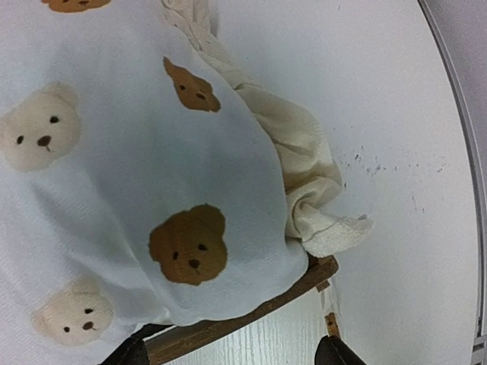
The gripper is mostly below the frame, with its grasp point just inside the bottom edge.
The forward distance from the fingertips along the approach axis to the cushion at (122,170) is 4.4 centimeters.
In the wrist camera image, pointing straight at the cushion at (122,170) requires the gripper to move up.
